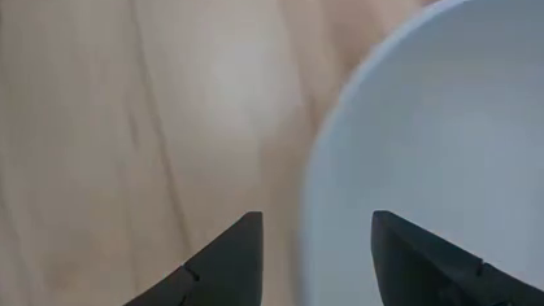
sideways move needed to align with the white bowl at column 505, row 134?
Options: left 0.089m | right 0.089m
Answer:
right 0.089m
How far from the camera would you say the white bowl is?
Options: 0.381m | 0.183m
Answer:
0.183m
